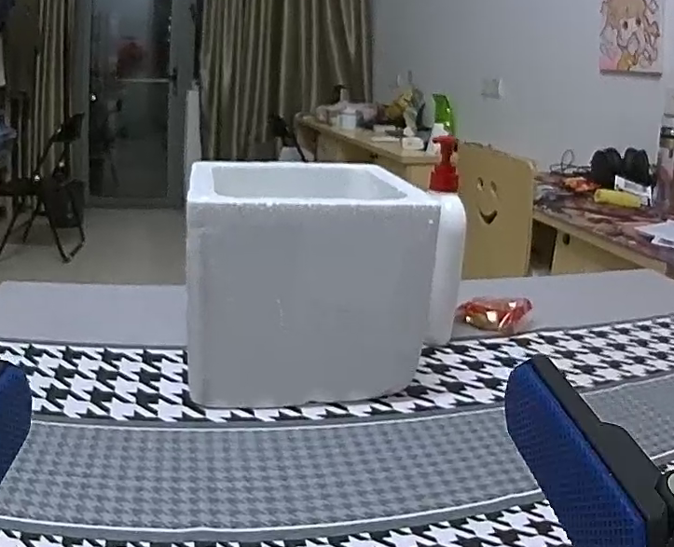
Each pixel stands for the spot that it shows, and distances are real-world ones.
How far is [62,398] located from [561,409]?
0.400 meters

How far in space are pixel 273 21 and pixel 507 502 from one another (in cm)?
388.2

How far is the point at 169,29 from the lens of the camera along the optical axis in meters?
3.676

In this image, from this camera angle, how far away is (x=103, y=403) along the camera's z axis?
40.6 cm

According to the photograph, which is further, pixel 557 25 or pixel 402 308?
pixel 557 25

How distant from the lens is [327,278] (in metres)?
0.404

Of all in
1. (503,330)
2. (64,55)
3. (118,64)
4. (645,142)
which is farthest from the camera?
(118,64)

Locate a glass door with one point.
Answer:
(137, 68)

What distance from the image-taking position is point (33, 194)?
284.8 cm

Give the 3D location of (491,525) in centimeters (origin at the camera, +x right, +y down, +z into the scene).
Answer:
(9.7, 15.5, 32.0)

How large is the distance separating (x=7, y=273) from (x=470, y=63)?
8.297 feet

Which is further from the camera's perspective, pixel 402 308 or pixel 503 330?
pixel 503 330

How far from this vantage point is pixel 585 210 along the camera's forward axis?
4.105ft

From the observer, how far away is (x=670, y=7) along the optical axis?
1386 millimetres

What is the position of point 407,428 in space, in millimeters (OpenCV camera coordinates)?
(55, 117, 422)

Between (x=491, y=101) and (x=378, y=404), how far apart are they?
7.526 feet

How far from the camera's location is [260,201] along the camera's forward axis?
38.0 centimetres

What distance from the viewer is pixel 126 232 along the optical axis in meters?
3.418
